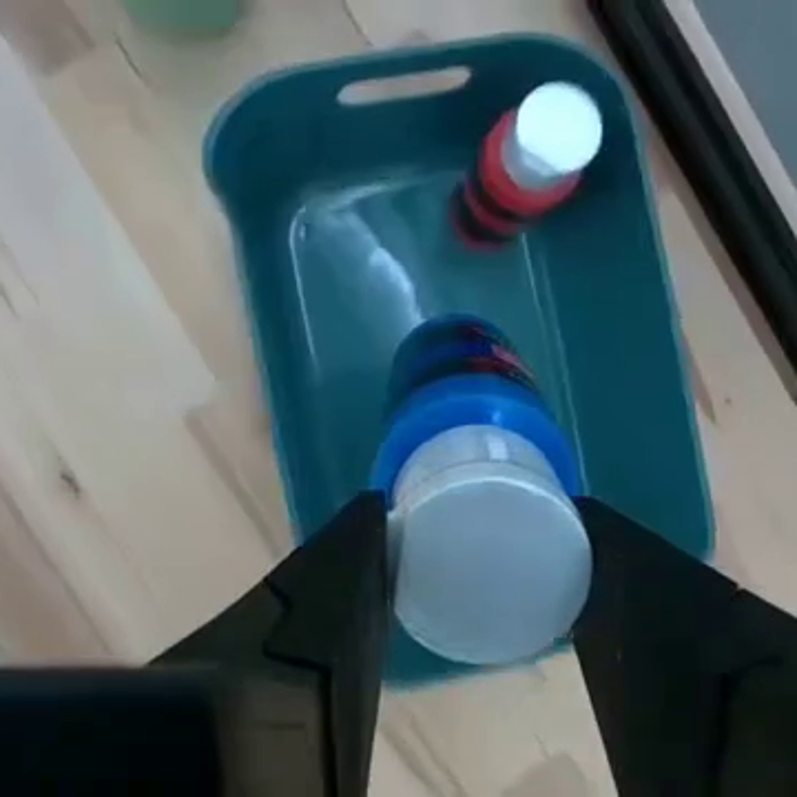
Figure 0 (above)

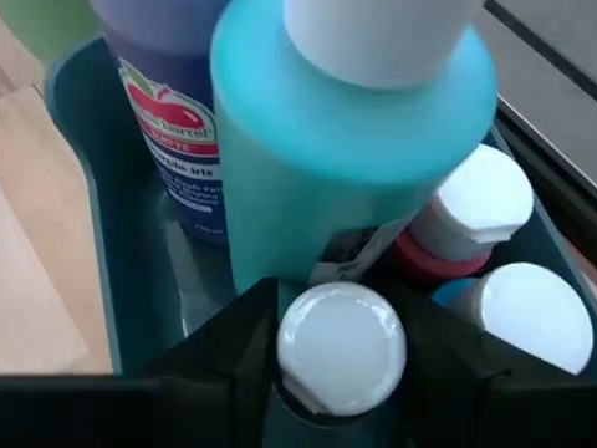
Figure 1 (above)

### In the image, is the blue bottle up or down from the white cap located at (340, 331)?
Up.

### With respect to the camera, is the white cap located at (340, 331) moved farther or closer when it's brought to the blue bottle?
Closer.

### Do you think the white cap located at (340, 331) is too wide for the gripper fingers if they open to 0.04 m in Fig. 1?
No.

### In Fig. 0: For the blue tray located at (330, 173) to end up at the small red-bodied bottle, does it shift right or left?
Right.

